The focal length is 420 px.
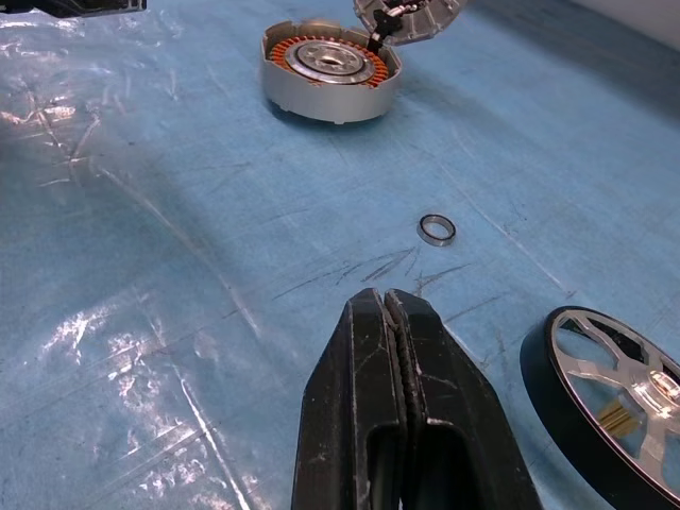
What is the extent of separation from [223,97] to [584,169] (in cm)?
25.0

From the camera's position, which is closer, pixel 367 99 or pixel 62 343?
pixel 62 343

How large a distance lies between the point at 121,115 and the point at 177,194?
0.267 ft

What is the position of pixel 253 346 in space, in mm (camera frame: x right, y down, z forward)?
(-30, 35, 164)

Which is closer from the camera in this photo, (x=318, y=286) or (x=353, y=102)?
(x=318, y=286)

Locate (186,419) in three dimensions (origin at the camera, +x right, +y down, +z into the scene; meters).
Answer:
(-0.049, 0.055, 0.144)

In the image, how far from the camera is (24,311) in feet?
0.532

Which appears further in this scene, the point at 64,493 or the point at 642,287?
the point at 642,287

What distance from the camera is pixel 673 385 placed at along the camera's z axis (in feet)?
0.506

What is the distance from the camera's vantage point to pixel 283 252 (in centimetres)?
19.8

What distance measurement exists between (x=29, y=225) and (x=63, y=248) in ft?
0.073

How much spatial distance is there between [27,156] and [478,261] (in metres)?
0.239

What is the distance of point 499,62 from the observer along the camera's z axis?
391 millimetres

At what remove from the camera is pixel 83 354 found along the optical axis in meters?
0.154

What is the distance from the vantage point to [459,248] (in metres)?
0.216

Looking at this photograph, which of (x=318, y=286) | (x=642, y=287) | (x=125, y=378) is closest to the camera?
(x=125, y=378)

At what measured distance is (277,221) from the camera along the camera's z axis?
21.1cm

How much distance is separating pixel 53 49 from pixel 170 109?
112 mm

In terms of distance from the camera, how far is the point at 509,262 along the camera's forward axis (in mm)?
214

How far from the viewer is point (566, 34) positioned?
1.544 feet

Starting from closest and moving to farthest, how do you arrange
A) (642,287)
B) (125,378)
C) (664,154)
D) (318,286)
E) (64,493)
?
(64,493), (125,378), (318,286), (642,287), (664,154)

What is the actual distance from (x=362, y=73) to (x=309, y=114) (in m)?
0.045

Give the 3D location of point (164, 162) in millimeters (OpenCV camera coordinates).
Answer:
(-91, -52, 229)
